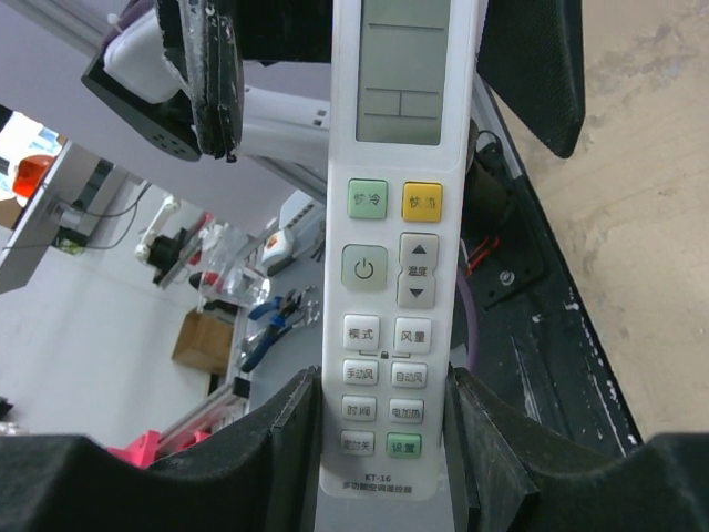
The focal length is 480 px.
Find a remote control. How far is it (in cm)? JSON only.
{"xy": [403, 39], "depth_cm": 11.5}
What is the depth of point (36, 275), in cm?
244.7
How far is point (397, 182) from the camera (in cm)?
12.2
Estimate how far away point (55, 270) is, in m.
2.515
